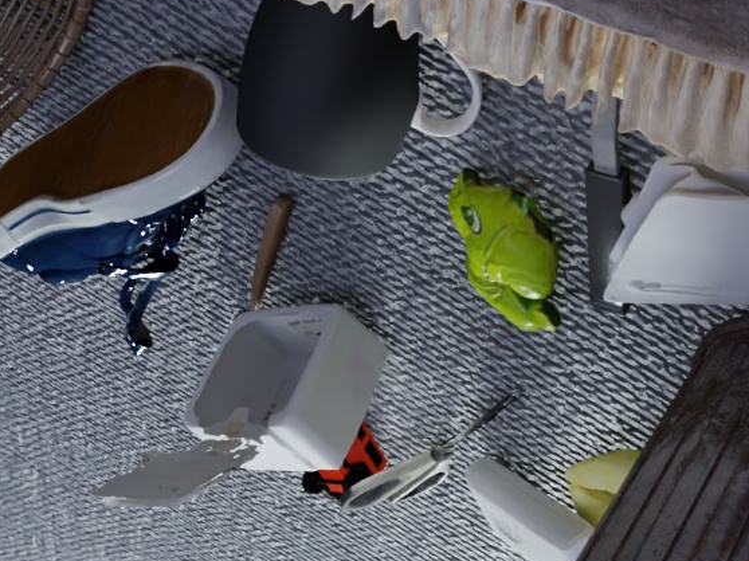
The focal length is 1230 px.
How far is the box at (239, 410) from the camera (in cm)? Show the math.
Edges: (338, 305), (173, 507)
True span across the view ~ 16.1 cm
Apparent span = sqrt((338 - 173)**2 + (507 - 305)**2) = 261 px
Depth = focal length * true span / apparent span = 1230 * 16.1 / 261 = 75.9 cm
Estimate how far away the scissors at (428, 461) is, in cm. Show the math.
Edges: (340, 503), (522, 396)
True span across the view ~ 13.6 cm
Apparent span = sqrt((522 - 340)**2 + (503 - 396)**2) = 211 px
Depth = focal length * true span / apparent span = 1230 * 13.6 / 211 = 79.3 cm
